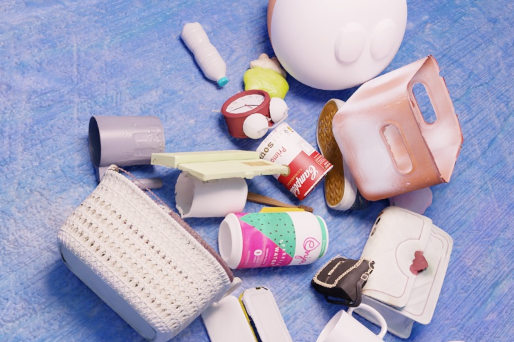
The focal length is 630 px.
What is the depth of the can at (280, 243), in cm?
103.2
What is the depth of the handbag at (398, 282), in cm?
109.5
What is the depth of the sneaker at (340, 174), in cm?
118.6
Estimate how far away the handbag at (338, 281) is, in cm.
103.2
